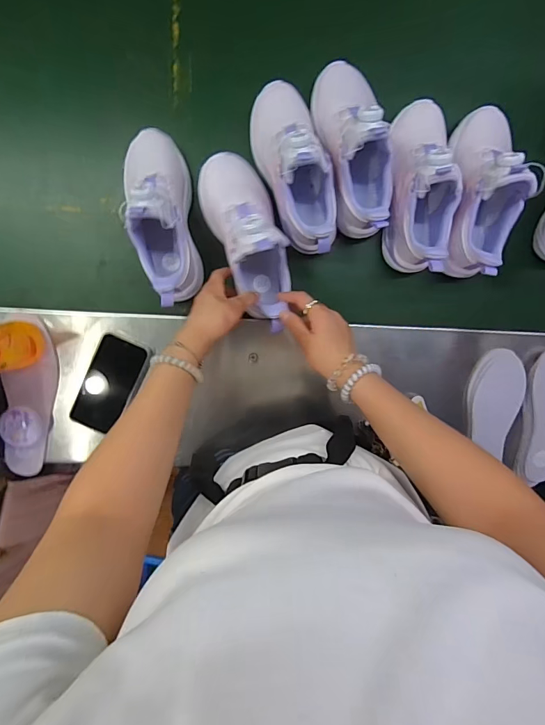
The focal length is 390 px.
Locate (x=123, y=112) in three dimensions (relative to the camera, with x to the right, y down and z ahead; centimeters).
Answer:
(-21.9, -36.9, 56.6)

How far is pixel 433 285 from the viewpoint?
23.66 inches

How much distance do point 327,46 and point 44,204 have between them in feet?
1.63

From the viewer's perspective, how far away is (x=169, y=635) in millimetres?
174

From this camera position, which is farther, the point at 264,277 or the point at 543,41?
the point at 543,41

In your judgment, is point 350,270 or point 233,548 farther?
point 350,270

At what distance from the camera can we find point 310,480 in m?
0.32

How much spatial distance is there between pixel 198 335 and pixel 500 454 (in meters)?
0.49

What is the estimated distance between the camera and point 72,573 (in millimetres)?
288

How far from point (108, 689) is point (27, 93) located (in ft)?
2.30

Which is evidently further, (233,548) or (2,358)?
(2,358)

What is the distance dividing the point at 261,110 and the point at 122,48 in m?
0.22

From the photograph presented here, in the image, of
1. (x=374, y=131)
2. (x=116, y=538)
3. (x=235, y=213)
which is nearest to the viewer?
(x=116, y=538)

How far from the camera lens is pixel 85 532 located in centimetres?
31.0

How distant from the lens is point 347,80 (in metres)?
0.50

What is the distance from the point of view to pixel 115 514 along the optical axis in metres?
0.33

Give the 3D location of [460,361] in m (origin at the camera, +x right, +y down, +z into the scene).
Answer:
(0.294, -0.002, 0.602)

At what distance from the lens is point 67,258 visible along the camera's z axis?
58.3cm

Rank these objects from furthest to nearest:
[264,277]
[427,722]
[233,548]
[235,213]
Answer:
[264,277]
[235,213]
[233,548]
[427,722]

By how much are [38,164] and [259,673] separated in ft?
2.18

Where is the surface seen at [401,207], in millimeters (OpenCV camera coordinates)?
(174, -209, 515)

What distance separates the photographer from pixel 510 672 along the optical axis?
0.524 feet

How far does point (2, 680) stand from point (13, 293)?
0.58m
